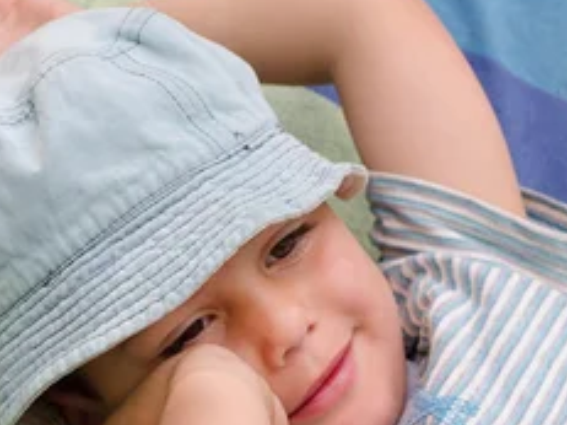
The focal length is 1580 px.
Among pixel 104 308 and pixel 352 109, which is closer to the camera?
pixel 104 308

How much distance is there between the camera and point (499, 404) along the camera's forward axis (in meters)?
1.17

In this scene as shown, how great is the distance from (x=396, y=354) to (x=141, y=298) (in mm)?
227

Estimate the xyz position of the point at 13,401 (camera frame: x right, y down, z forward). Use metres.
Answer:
(-0.19, 0.13, 1.12)

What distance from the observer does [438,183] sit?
131 cm

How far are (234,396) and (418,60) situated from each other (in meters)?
0.43

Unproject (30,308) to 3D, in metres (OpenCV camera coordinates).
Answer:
(-0.18, 0.07, 1.11)

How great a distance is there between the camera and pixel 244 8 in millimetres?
1385

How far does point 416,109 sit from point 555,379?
276 millimetres

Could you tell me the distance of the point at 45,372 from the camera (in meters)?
1.09

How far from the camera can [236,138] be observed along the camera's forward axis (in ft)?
3.82

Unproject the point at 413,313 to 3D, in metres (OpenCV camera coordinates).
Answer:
(0.10, 0.08, 1.26)

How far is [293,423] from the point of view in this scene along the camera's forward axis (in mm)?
1151

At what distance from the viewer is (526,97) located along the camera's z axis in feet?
5.07

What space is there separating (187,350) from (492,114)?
39cm

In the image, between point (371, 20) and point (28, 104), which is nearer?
point (28, 104)

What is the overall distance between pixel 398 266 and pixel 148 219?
26 cm

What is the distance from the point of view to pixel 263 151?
3.85 feet

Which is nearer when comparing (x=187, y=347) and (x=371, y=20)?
(x=187, y=347)

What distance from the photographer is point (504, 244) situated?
128cm

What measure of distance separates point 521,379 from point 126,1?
0.62 metres
